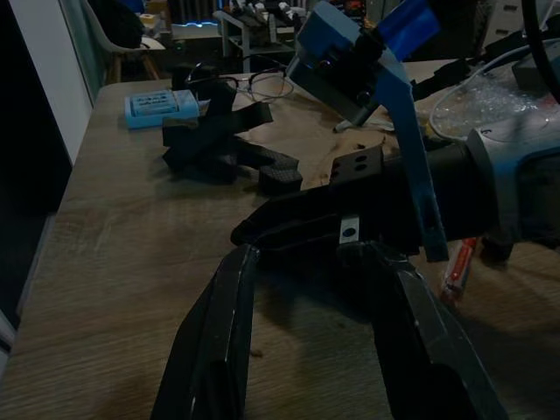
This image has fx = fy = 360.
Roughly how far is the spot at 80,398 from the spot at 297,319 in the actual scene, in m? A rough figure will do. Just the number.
0.10
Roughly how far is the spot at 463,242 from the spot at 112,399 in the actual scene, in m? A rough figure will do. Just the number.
0.21
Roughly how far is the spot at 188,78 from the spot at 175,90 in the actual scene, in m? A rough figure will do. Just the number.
0.03
